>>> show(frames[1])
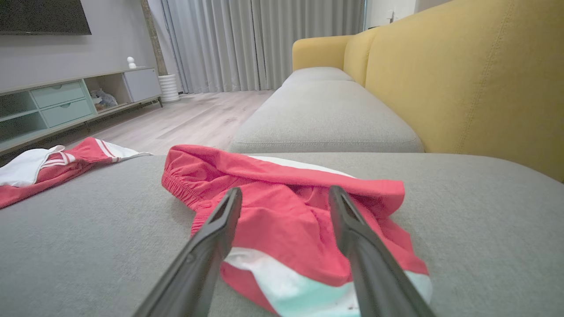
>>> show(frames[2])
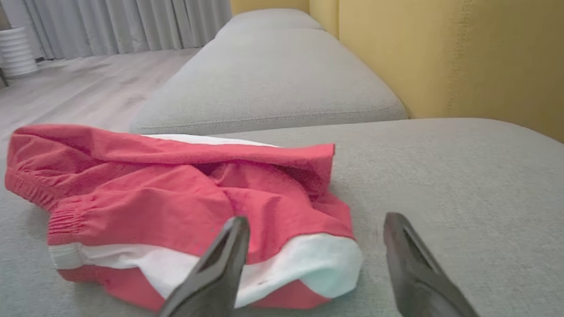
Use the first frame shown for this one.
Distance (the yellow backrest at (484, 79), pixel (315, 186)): 1.6 feet.
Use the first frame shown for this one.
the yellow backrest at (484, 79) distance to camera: 1.4 feet.
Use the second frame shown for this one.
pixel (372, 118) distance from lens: 2.1 feet.
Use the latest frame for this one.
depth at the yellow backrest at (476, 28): 1.7 feet.
